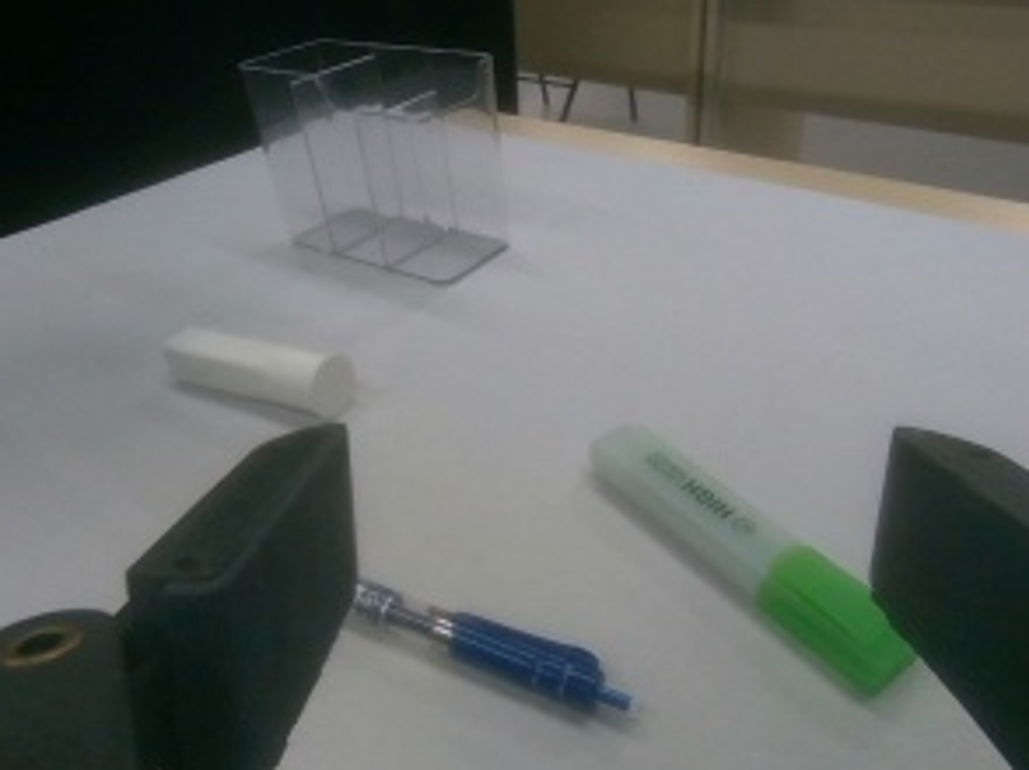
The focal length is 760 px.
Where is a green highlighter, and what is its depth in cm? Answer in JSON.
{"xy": [817, 600], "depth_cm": 20.7}
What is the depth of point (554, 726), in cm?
19.8
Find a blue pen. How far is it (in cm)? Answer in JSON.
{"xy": [554, 670], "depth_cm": 19.9}
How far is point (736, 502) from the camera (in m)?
0.24
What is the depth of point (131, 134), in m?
0.88
